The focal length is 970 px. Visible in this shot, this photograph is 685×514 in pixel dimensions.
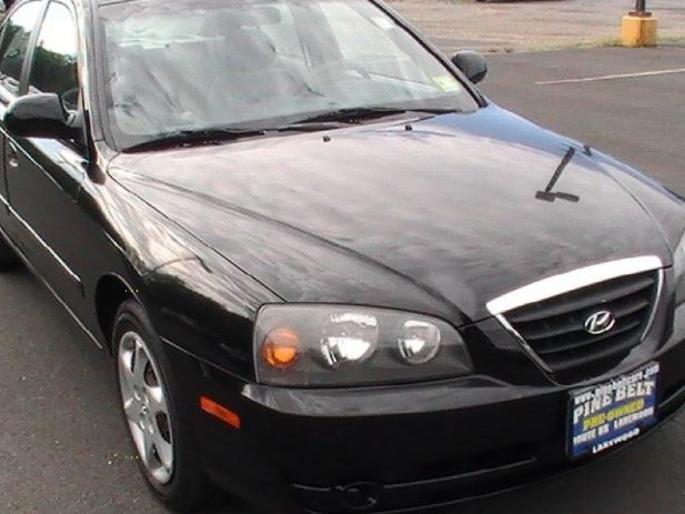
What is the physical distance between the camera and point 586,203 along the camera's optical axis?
9.94ft

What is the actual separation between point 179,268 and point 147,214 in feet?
1.10

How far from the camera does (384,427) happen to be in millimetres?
2403

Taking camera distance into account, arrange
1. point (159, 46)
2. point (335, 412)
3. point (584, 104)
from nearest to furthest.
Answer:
point (335, 412)
point (159, 46)
point (584, 104)

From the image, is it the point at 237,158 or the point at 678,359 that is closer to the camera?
the point at 678,359

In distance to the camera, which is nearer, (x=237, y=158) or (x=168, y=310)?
(x=168, y=310)

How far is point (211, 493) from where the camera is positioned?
9.66 feet

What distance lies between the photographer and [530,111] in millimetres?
10619

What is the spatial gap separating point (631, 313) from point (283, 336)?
3.23 ft

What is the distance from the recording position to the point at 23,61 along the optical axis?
4671mm

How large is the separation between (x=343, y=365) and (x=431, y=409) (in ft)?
0.81

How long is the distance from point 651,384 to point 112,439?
194 cm

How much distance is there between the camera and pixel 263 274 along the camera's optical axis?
261 cm

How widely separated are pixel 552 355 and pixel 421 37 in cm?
237

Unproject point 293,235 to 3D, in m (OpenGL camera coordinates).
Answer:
(-0.14, 0.06, -2.76)

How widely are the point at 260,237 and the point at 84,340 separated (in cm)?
201

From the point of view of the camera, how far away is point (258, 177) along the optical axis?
3.17m

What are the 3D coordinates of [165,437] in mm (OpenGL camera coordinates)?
(-550, -564, -3029)

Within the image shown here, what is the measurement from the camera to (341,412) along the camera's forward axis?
241 centimetres

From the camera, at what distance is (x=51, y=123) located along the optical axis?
142 inches

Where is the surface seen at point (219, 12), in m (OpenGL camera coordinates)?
(-0.51, 1.02, -4.01)

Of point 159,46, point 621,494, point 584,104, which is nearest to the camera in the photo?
point 621,494

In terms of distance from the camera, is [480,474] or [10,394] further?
[10,394]
